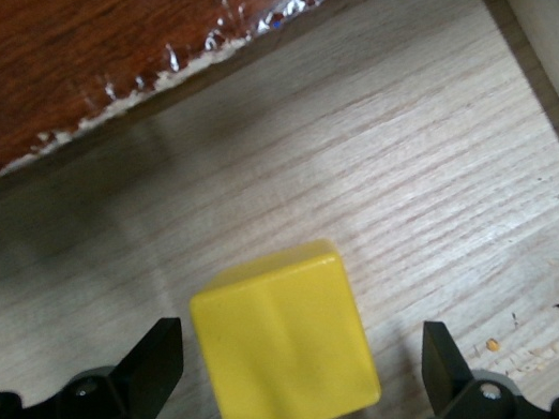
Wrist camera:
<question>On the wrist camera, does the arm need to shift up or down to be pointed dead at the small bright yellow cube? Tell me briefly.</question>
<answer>Shift up.</answer>
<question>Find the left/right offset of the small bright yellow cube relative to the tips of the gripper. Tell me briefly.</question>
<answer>From here, 0.7 centimetres to the left.</answer>
